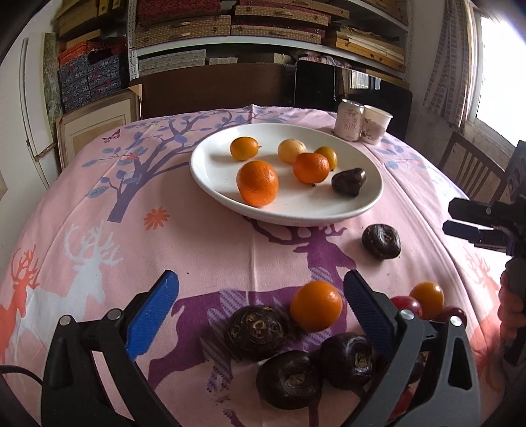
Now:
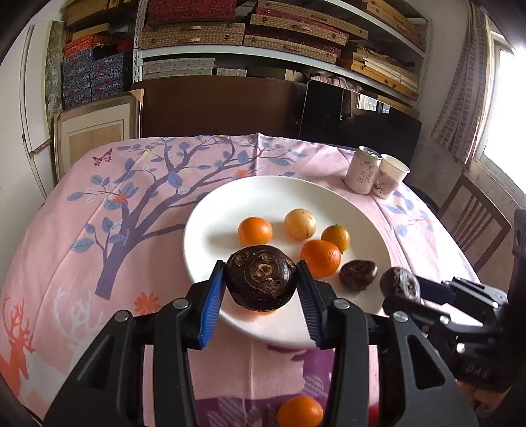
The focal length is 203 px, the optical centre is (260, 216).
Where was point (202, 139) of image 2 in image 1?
[201, 113]
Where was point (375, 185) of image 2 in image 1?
[363, 133]
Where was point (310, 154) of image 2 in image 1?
[301, 115]
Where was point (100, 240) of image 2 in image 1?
[114, 185]
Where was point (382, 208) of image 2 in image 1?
[372, 150]
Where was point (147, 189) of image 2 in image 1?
[156, 147]
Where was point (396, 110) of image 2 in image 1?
[386, 82]
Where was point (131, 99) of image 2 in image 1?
[131, 95]
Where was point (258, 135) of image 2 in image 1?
[252, 105]
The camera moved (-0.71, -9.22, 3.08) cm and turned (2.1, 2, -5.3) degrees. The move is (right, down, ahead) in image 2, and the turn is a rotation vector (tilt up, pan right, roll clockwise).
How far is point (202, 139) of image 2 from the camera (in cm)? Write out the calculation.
Same point in image 1: (201, 113)
Lens distortion: too large to triangulate
Estimated depth ≈ 46.7 cm
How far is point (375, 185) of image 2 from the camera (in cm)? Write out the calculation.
Same point in image 1: (363, 133)
Lens distortion: too large to triangulate
Estimated depth ≈ 39.3 cm
